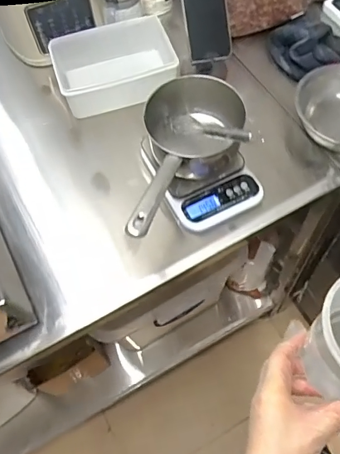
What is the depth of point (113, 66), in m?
0.80
